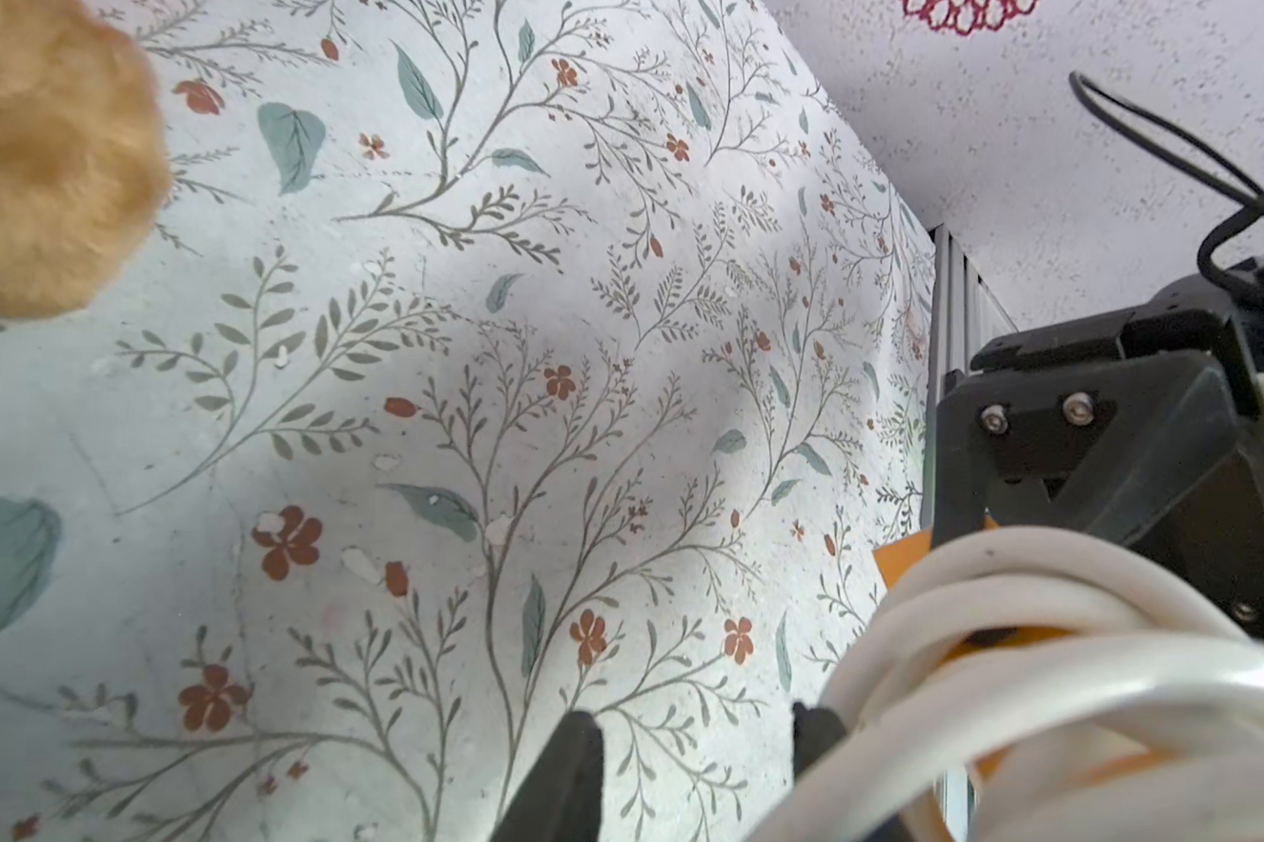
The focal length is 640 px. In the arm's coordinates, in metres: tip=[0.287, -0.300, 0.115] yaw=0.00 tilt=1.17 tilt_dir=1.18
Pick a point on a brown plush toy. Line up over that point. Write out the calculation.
Brown plush toy: at (5, 156)
Going straight down, the gripper lands at: (715, 740)
Offset right in the image ≈ -0.115 m
Offset up in the image ≈ 0.087 m
Image right, in the arm's axes = (cos(yaw), sin(yaw)) = (cos(0.00), sin(0.00)) = (1.000, 0.000)
Image up, in the arm's axes = (-sin(yaw), cos(yaw)) = (0.000, 1.000)
Move = offset right × image right + offset up × image up = -0.115 × (1.000, 0.000) + 0.087 × (0.000, 1.000) = (-0.115, 0.087) m
New position = tip + move = (0.287, -0.300) + (-0.115, 0.087) = (0.172, -0.213) m
Length of the move = √((-0.115)² + 0.087²) = 0.144 m
Already lined up (within 0.02 m)? 0.144 ≥ 0.02, so no
